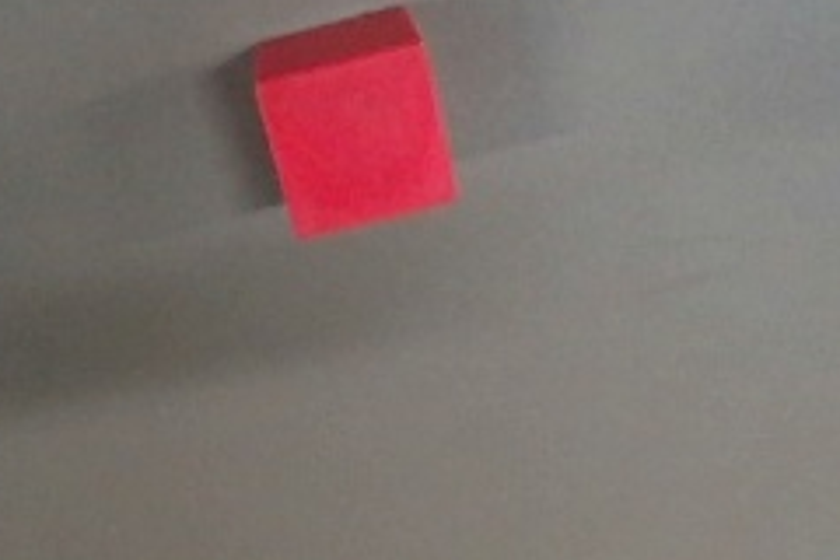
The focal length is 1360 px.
**Find the true width of the red cube. Use cm.**
3.5 cm

**Guess how far the red cube is from the lens. Use cm.**
27.7 cm

